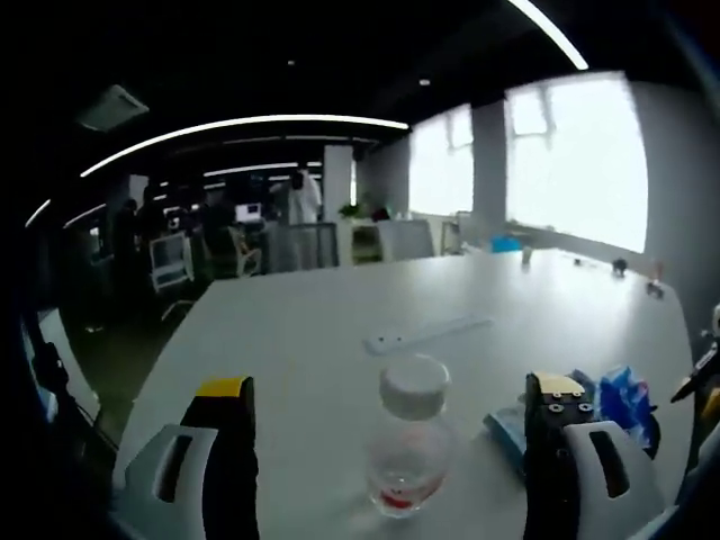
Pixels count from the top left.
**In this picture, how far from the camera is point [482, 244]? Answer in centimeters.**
approximately 186.0 cm

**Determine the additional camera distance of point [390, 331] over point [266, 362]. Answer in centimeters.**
approximately 11.9 cm

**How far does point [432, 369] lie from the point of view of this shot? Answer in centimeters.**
approximately 10.6 cm

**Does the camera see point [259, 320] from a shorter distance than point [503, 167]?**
yes

